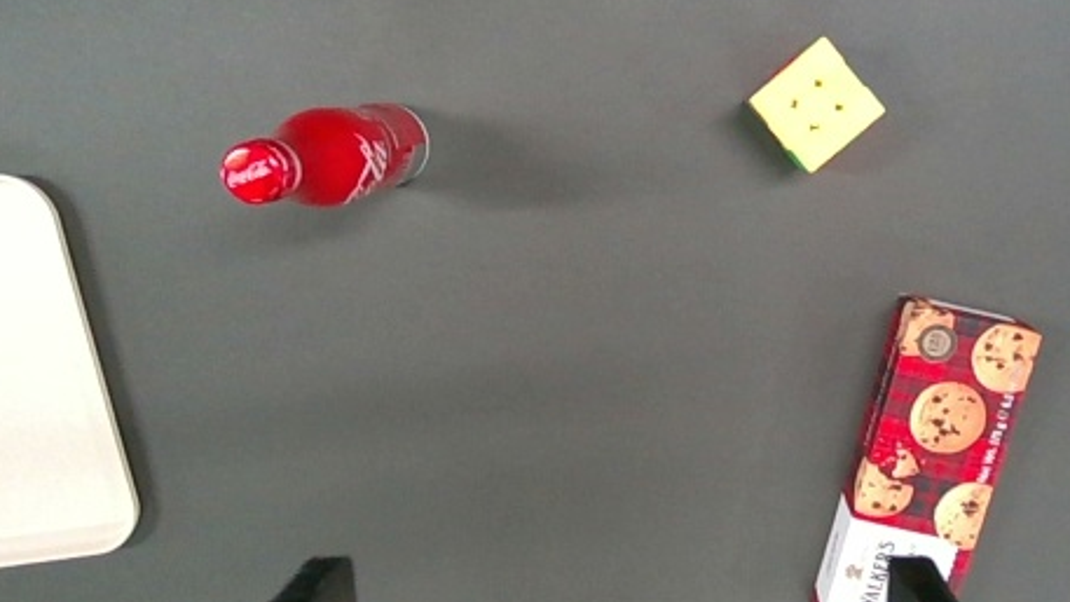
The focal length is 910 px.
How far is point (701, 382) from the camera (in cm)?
60.6
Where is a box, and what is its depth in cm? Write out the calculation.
Position in the image: (956, 366)
Edges: (856, 461), (988, 502)
Apparent span = √((988 - 856)² + (502 - 461)²) = 138 px
Real span ≈ 9.0 cm
Depth = focal length · real span / apparent span = 910 · 9.0 / 138 = 59.3 cm
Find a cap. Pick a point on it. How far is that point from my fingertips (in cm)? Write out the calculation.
Where the fingertips would meet: at (612, 573), depth ≈ 15.5 cm
Cap: at (261, 169), depth ≈ 39.8 cm
Forward = object depth - fingertip depth = 39.8 - 15.5 = 24.3 cm
Right of the fingertips ≈ -17.1 cm
Down from the fingertips ≈ -9.5 cm
Straight-line distance = √(forward² + right² + down²) = √(24.3² + (-17.1)² + (-9.5)²) = 31.2 cm
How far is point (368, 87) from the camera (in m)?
0.57
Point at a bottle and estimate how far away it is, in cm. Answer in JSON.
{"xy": [333, 155], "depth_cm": 43.7}
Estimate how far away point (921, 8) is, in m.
0.56
